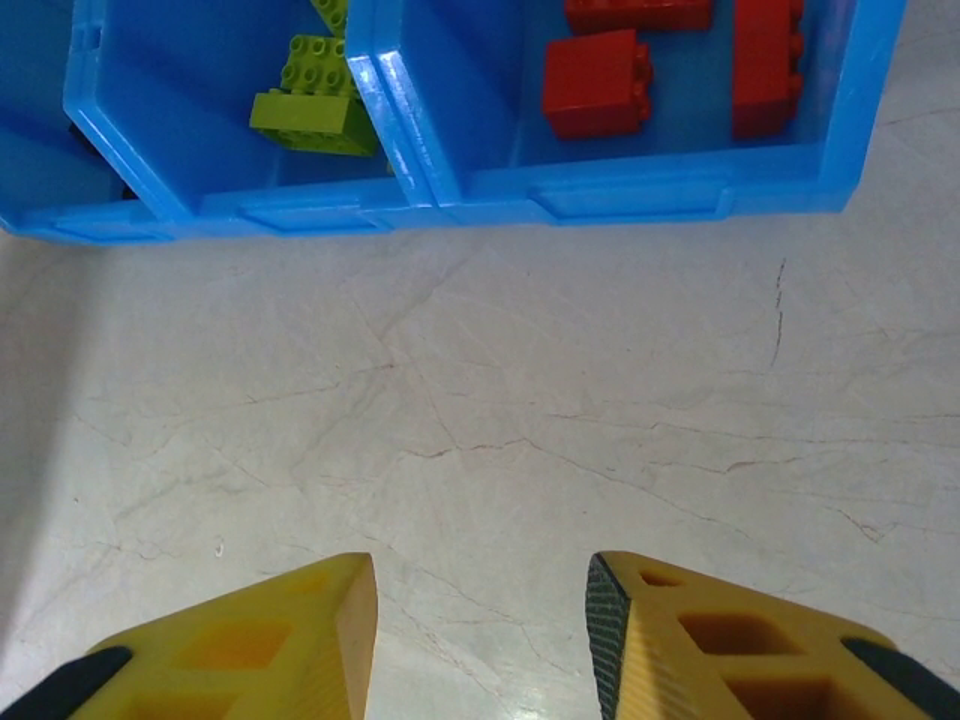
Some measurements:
1. My fingers need to get to the lime green brick seen at (315, 123). Left or right, up or down, forward or back, by how much each?
(a) left 3.3 inches, down 1.9 inches and forward 10.2 inches (b) left 3.3 inches, up 1.9 inches and forward 10.2 inches (c) right 3.3 inches, up 1.9 inches and forward 10.2 inches (d) right 3.3 inches, down 1.9 inches and forward 10.2 inches
b
2. Determine the vertical component, in the gripper camera image, of the red lego seen at (597, 78)'s offset from the gripper's pointing line.
(a) down 2.8 inches (b) up 2.8 inches
b
3. Does the TCP fall short of the red lego seen at (597, 78) after 10 inches along its heading?
(a) No (b) Yes
a
4. is the red lego seen at (597, 78) on the gripper's right side
(a) Yes (b) No
a
